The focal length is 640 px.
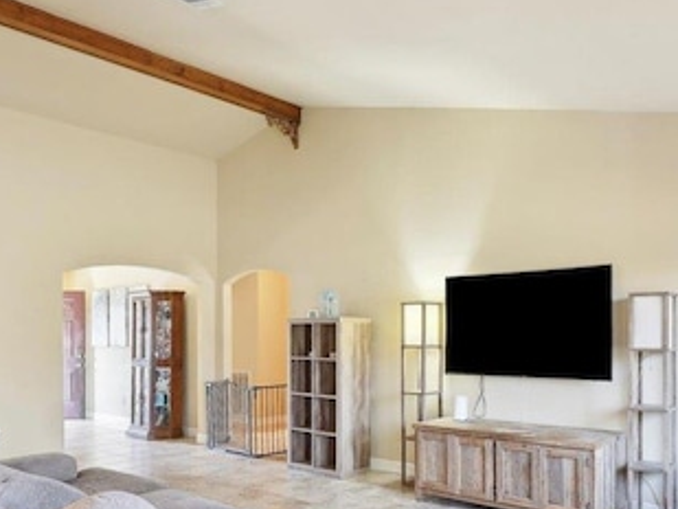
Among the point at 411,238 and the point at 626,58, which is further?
the point at 411,238

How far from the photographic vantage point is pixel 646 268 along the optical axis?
169 inches

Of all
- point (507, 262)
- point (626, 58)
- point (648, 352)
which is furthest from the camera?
point (507, 262)

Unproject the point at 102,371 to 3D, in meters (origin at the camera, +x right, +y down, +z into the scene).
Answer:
(-3.58, 1.86, 10.15)

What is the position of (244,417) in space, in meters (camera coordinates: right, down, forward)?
(-1.03, 1.87, 7.19)

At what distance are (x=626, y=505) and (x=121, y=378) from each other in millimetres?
7641

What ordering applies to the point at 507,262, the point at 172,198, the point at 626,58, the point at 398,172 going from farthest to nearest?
the point at 172,198 → the point at 398,172 → the point at 507,262 → the point at 626,58

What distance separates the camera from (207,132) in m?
7.52

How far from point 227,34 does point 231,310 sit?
392 centimetres

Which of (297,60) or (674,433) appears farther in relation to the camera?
(297,60)

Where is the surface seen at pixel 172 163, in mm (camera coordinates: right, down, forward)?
(-1863, -996, 7830)

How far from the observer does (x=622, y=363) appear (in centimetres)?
433

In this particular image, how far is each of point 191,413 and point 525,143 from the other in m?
5.58

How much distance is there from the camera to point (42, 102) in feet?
21.6

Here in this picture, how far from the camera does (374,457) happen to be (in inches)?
236

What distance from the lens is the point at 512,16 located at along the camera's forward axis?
3.30 m

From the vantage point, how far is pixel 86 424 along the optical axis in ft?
32.1

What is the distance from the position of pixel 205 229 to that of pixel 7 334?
2466 millimetres

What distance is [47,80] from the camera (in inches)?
246

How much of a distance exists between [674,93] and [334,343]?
3.60 m

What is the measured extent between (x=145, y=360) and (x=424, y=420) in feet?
15.1

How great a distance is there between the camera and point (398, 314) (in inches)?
233

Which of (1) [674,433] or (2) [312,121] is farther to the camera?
(2) [312,121]
